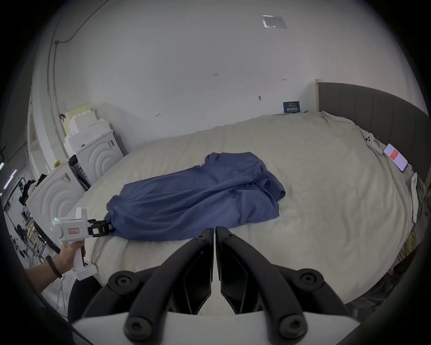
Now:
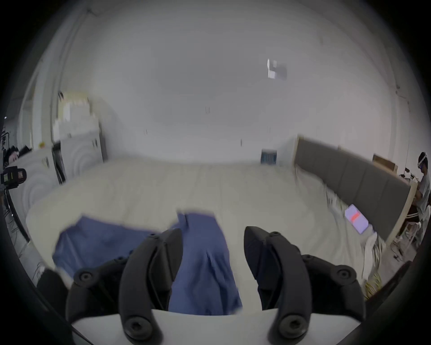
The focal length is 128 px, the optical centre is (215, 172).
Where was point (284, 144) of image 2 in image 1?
[304, 92]
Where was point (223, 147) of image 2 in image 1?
[242, 105]
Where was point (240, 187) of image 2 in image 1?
[272, 136]
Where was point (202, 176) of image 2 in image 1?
[228, 136]
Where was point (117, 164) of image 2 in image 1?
[138, 153]
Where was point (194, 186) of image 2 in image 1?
[221, 146]
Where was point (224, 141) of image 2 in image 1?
[240, 100]
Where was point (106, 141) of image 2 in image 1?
[121, 137]
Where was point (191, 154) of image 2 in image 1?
[210, 121]
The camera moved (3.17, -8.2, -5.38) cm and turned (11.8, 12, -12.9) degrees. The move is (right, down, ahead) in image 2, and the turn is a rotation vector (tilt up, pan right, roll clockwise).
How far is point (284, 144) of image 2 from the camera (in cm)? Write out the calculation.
In image 1: (304, 92)
Lens distortion: too large to triangulate
Depth by eye ≈ 121.3 cm
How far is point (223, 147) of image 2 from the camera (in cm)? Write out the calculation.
In image 1: (242, 105)
Lens distortion: too large to triangulate
Depth by eye ≈ 122.4 cm
